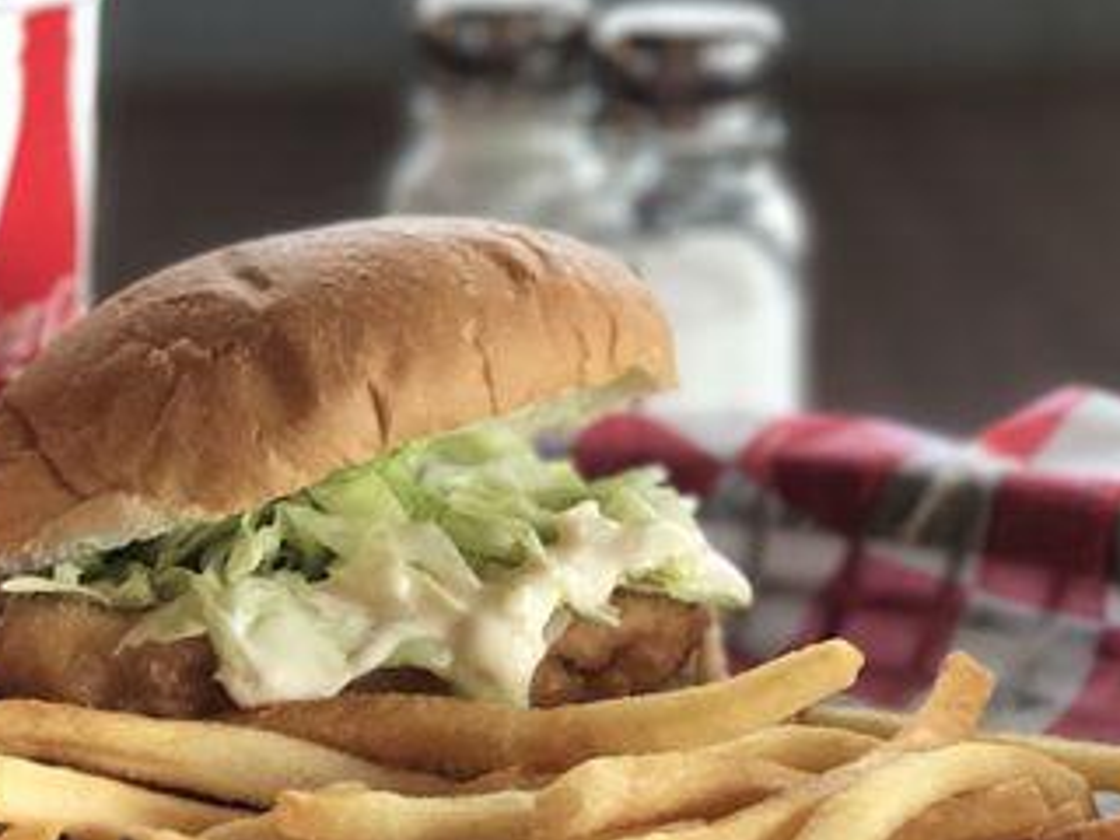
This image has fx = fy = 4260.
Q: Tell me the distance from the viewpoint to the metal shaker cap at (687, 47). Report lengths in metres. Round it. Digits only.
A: 0.90
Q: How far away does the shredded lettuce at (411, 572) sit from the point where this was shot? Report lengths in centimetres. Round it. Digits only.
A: 63
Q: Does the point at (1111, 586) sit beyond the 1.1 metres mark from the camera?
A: no
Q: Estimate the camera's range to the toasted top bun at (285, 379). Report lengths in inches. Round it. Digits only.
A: 24
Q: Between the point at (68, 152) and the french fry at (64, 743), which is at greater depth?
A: point at (68, 152)
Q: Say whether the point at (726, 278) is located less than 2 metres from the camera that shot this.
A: yes
